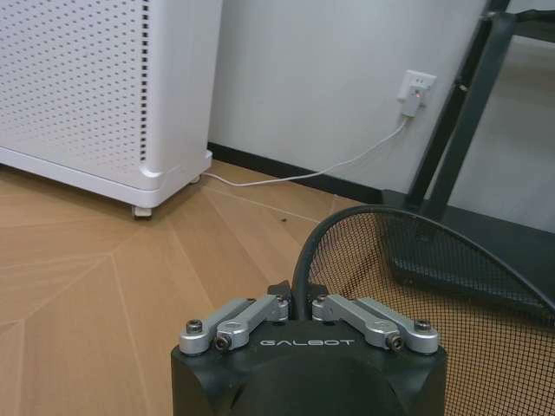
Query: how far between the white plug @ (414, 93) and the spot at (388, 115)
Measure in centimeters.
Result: Estimated: 9.8 cm.
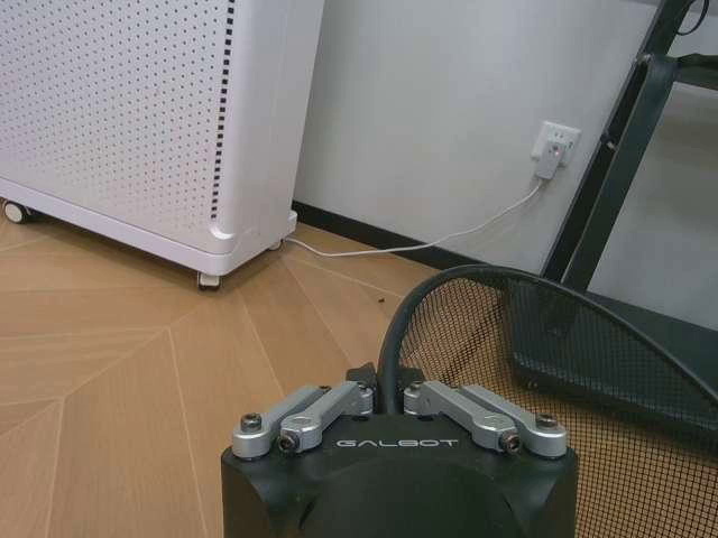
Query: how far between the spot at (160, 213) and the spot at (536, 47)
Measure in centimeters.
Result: Estimated: 86.6 cm.
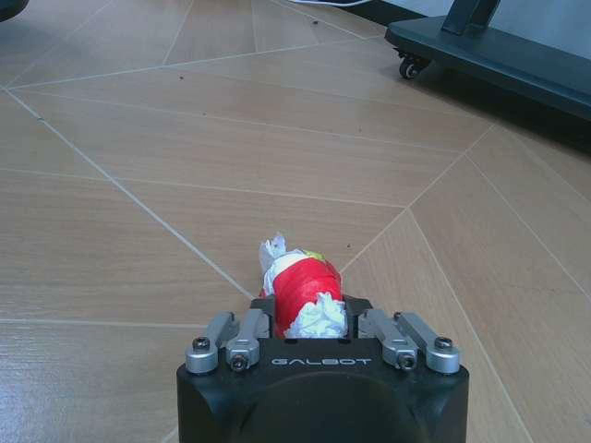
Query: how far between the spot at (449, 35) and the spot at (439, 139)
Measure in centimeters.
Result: Estimated: 30.0 cm.
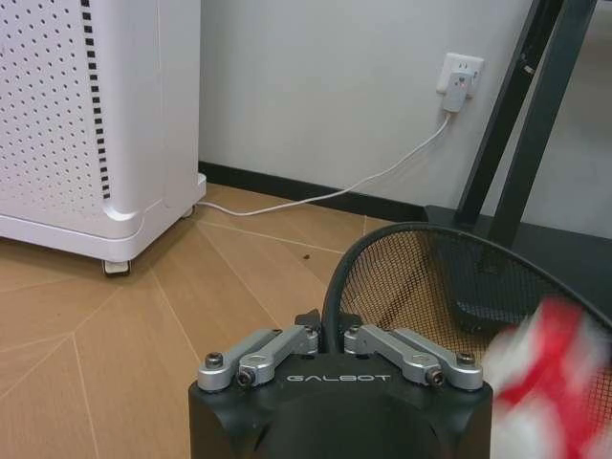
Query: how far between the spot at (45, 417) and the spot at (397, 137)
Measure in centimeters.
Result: Estimated: 87.2 cm.
